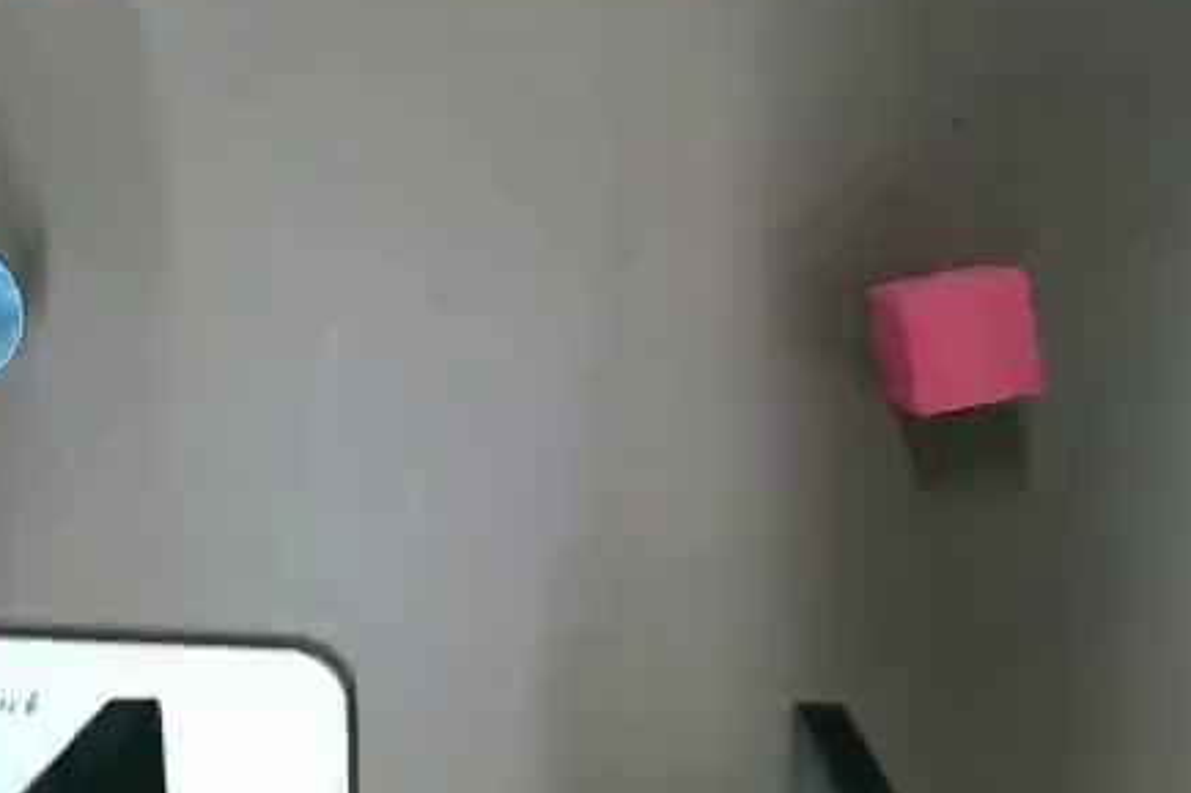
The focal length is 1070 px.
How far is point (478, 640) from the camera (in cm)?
61.2
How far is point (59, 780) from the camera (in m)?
0.119
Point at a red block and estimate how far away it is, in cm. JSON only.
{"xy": [959, 347], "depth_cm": 51.4}
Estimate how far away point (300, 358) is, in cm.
59.4
